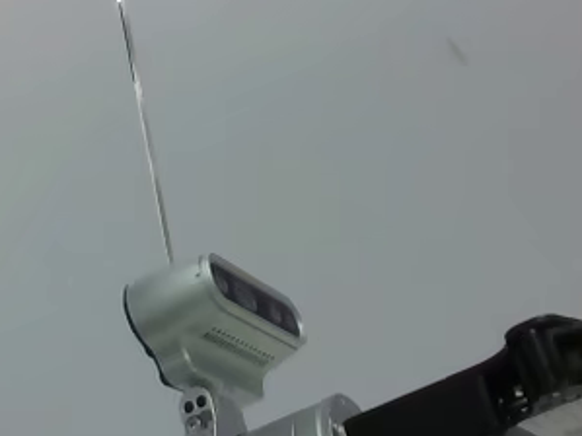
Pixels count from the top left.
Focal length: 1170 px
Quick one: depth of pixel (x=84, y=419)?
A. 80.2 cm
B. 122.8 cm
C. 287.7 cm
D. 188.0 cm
A
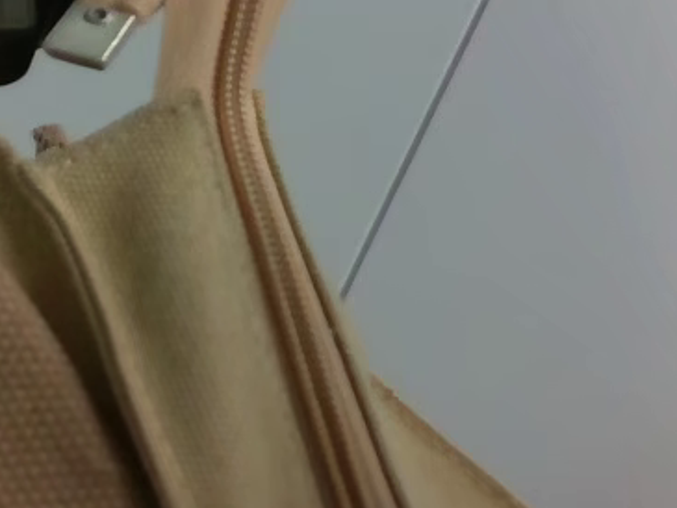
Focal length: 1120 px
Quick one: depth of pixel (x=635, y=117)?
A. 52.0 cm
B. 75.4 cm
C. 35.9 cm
A
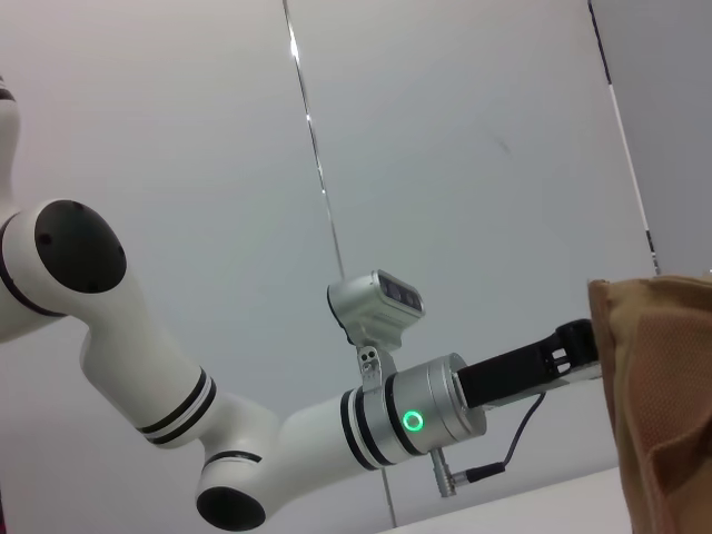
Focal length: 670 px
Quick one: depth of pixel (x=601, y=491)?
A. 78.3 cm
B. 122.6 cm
A
